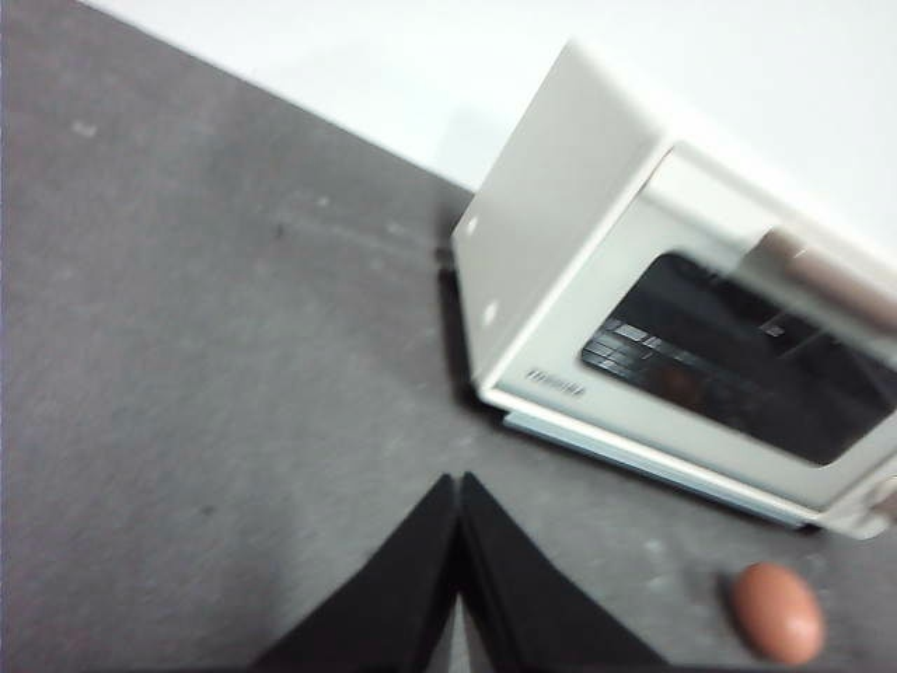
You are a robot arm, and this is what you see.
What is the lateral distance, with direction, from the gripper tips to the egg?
18.6 cm to the right
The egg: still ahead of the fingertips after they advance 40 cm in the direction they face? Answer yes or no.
no
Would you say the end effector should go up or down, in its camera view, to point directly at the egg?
down
